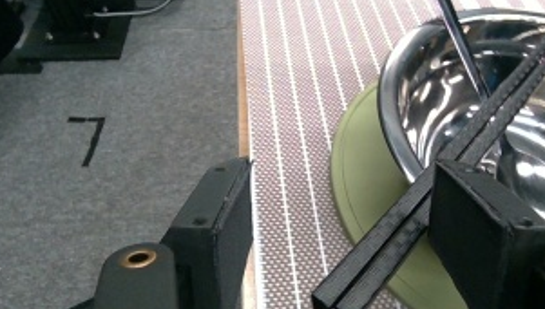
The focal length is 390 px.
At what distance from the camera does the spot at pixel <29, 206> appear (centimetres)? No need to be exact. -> 96 centimeters
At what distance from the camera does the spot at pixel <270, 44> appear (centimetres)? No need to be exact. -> 24 centimeters
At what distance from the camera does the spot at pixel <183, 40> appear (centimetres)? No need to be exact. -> 131 centimeters
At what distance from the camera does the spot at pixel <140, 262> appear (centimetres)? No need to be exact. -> 7 centimeters
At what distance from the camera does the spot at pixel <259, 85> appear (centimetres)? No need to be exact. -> 22 centimeters
